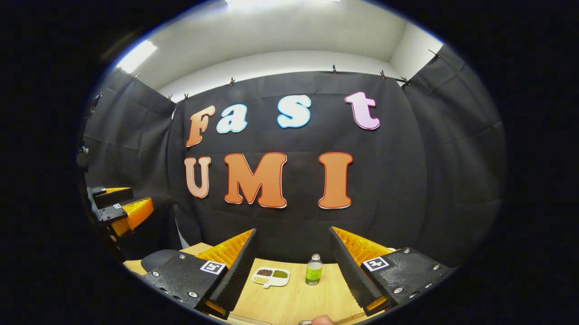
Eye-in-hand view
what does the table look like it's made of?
It looks like light-coloured wood.
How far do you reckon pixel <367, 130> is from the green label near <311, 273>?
Somewhere around 29.7 in.
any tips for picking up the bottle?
Grip it gently around the middle, keep it upright.
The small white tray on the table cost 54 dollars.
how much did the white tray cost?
It cost 54 dollars.
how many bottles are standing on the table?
There is one bottle on the table.
